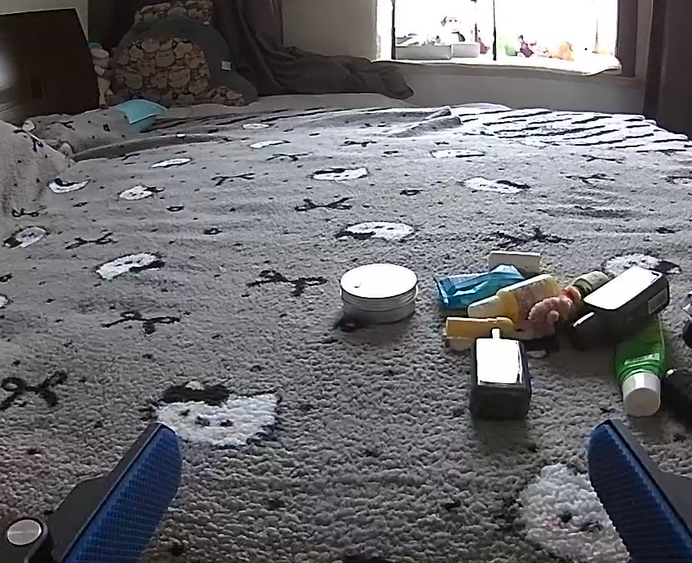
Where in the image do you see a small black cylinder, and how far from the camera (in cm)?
[690, 394], 27.3 cm

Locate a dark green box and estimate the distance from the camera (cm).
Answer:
[499,376], 31.9 cm

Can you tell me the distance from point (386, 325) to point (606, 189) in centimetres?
50.2

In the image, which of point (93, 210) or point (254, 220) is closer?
point (254, 220)

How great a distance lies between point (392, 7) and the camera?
1.78m

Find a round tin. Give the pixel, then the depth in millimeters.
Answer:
[378, 293], 428 millimeters

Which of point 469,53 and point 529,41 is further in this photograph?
point 529,41

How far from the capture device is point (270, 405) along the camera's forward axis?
13.58 inches

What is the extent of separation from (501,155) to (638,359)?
612 mm

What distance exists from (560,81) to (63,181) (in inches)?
65.79

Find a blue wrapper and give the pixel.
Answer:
(472, 285)

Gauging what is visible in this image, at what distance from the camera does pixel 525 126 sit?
3.888 ft

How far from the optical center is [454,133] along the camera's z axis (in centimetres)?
106.6

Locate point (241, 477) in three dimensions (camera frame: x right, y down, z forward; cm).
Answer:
(-6.7, 12.1, 28.9)

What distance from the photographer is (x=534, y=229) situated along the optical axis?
22.98 inches

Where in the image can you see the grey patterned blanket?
(241, 330)

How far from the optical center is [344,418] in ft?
1.08

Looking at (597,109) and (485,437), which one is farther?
(597,109)

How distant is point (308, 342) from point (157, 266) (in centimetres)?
26.9

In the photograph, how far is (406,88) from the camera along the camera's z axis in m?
1.74

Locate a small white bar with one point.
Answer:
(515,259)

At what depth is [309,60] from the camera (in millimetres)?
1724

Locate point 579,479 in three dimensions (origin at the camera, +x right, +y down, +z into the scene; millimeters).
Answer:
(136, 118, 257)
